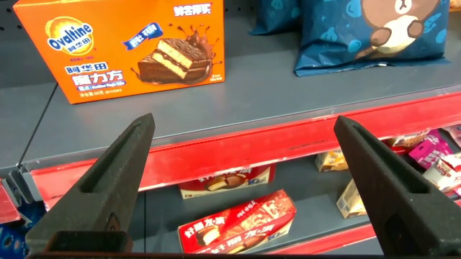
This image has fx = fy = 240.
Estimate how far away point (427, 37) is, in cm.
28.9
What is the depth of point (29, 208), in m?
0.221
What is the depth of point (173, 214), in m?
0.618
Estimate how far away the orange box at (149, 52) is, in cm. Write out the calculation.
True size ≈ 18.2 cm
Edges: (39, 52), (224, 52)
Apparent size = 224 − 39 = 185 px
Distance = focal length × true size ÷ apparent size = 240 × 18.2 ÷ 185 = 23.6 cm
